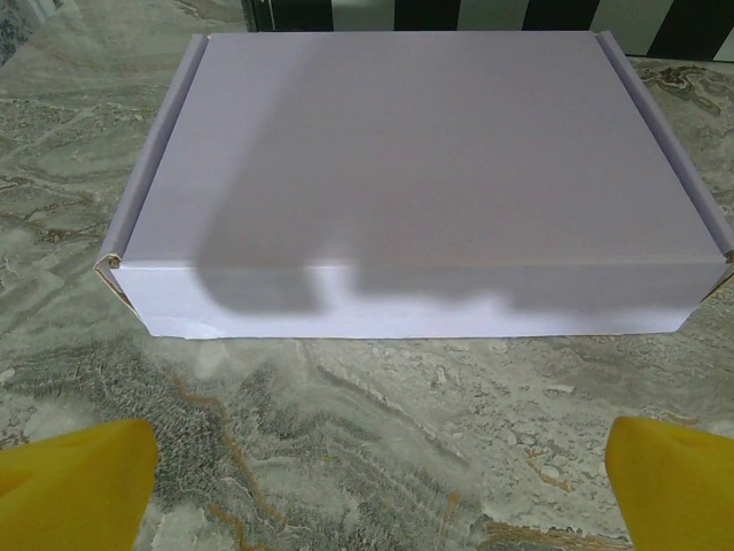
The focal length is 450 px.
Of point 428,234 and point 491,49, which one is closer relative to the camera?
point 428,234

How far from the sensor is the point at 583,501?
5.32 inches

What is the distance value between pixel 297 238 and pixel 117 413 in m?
0.086

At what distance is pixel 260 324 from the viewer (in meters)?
0.161

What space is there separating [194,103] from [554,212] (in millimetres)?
148

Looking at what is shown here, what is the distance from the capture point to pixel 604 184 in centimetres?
15.8

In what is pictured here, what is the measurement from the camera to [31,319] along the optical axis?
0.567ft

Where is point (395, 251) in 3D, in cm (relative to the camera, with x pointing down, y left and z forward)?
(-0.8, -0.7, 14.2)

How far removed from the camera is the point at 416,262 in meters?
0.140

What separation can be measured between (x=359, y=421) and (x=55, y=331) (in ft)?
0.398

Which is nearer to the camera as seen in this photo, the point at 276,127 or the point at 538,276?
the point at 538,276

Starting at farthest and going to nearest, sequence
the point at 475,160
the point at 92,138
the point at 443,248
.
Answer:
the point at 92,138, the point at 475,160, the point at 443,248

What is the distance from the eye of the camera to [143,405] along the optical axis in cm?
15.3

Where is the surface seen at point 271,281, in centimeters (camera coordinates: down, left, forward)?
(0.2, 3.2, 14.4)

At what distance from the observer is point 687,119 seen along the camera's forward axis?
24.3 cm

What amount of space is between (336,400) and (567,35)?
20.2 centimetres

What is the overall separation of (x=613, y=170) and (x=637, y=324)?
2.24 inches

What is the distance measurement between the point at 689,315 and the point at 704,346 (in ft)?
0.049

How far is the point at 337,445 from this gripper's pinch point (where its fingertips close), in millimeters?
57

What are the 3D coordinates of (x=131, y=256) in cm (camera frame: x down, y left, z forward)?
(-0.6, 7.6, 14.0)

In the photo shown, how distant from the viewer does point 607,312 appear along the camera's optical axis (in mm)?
158

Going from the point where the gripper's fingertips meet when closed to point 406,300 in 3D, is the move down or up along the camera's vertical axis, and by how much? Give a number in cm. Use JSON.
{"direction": "up", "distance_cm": 2.7}

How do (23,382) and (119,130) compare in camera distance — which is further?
(119,130)

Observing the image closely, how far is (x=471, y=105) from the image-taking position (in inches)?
7.25

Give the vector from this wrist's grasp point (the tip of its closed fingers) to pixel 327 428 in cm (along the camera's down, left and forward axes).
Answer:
(1.5, 1.6, 5.5)

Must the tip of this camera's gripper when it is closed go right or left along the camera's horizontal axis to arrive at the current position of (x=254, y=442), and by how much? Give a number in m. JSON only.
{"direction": "left", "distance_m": 0.040}

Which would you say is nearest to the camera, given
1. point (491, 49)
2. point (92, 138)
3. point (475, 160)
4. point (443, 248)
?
point (443, 248)
